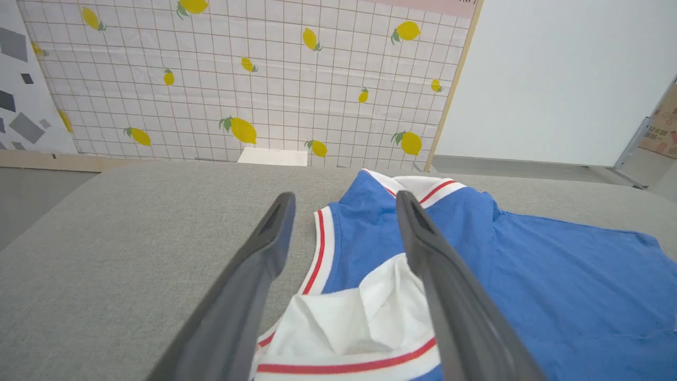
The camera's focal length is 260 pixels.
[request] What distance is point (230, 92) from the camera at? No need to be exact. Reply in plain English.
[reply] The camera is 0.77 m from point (230, 92).
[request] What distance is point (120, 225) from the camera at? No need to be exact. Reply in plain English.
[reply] The camera is 0.27 m from point (120, 225).
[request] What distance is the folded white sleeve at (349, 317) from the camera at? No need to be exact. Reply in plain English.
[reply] The camera is 0.19 m from the folded white sleeve at (349, 317).
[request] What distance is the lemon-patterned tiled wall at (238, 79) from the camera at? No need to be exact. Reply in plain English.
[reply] The camera is 0.75 m from the lemon-patterned tiled wall at (238, 79).
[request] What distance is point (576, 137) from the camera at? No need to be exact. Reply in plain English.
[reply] The camera is 1.14 m from point (576, 137).
